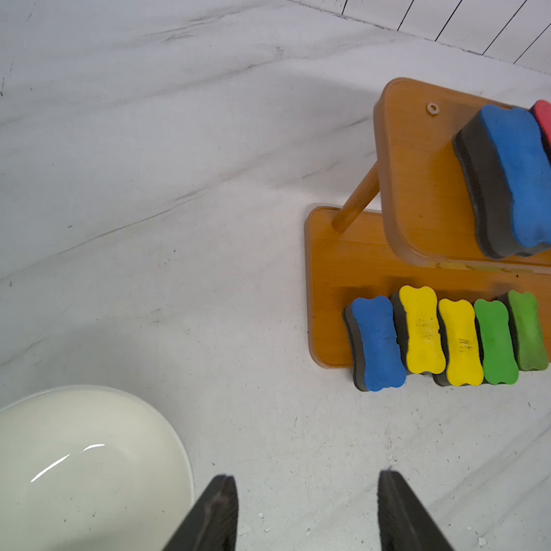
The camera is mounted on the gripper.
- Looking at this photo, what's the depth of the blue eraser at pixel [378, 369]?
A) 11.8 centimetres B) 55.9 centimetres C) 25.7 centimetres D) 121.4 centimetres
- C)
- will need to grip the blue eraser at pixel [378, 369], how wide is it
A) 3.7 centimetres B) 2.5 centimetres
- A)
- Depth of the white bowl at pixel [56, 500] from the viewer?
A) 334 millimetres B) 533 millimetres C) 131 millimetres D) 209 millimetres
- D)
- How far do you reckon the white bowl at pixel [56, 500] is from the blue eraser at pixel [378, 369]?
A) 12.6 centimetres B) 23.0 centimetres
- B)
